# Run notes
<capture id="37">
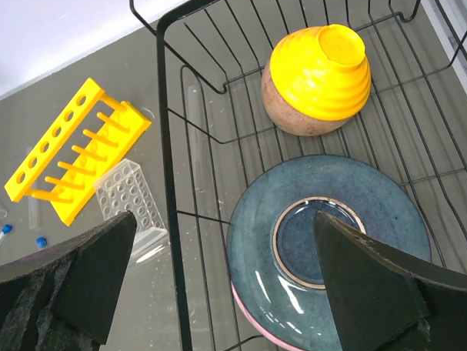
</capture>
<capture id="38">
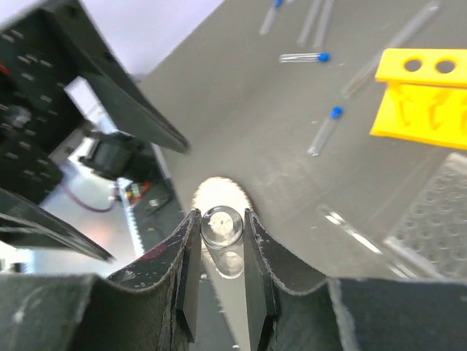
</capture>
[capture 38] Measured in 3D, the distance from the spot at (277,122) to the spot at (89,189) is 20 in.
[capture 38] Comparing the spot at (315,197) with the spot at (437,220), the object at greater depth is the spot at (315,197).
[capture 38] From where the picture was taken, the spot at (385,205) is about 16 in away.
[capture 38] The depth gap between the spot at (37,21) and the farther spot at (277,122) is 13 in.
